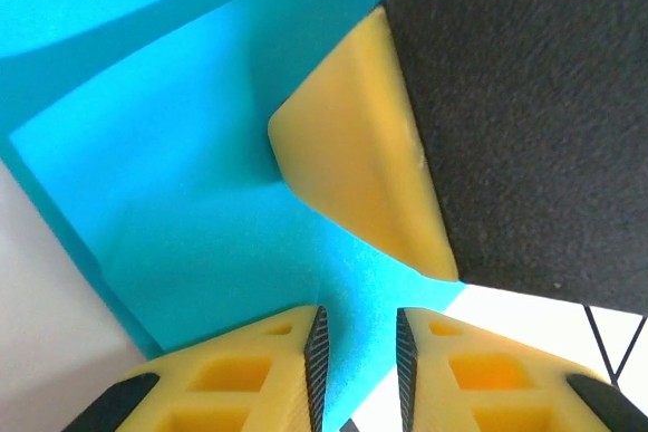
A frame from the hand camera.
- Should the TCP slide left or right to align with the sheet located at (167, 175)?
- Left!
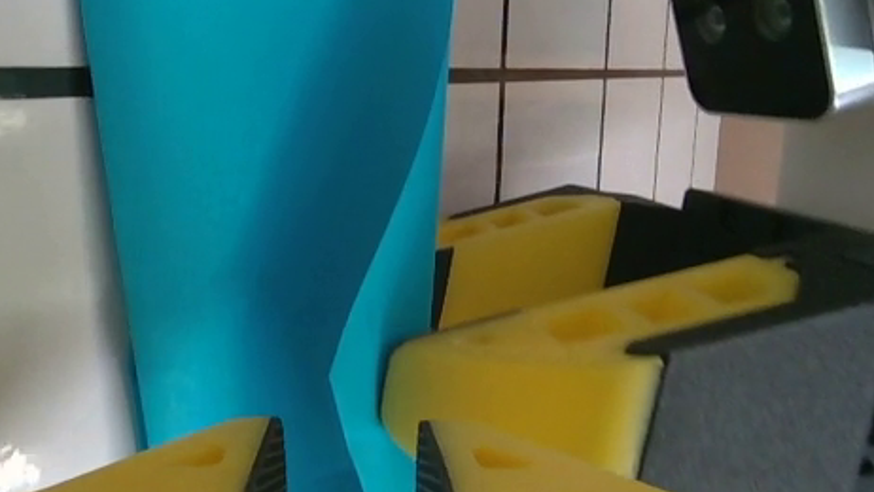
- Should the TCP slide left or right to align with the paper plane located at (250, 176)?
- Left!
